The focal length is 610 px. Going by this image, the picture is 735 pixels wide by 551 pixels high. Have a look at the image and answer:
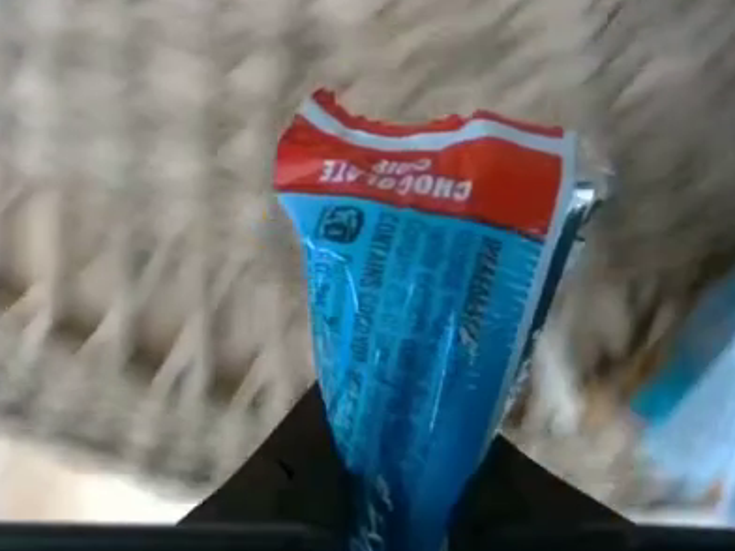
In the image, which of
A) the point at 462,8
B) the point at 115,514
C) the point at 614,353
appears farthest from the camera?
the point at 115,514

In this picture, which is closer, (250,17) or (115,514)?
(250,17)

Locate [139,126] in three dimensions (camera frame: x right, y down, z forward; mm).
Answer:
(-39, -25, 99)

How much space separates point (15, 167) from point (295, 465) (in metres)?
0.08

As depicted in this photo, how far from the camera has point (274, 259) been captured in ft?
0.36

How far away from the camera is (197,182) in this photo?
0.340 feet

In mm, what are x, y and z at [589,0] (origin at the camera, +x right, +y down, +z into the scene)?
(30, -38, 90)

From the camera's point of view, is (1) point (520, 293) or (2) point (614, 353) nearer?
(1) point (520, 293)

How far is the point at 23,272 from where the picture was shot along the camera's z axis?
0.366 ft

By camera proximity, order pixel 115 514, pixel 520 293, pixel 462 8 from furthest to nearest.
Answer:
pixel 115 514, pixel 462 8, pixel 520 293

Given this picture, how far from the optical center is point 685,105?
9.7 cm

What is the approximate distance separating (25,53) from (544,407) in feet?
0.37

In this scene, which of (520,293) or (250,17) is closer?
(520,293)

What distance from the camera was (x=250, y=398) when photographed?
12.5 centimetres

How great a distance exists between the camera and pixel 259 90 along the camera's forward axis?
96 millimetres

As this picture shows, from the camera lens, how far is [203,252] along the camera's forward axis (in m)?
0.11

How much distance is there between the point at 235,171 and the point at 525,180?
5.2 centimetres

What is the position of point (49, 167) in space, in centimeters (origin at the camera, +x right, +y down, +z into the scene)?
(-5.7, -1.9, 10.2)

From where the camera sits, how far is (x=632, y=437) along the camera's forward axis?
0.13 m

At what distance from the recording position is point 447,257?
0.07m

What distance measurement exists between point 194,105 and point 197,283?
0.03 m

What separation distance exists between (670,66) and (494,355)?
54mm
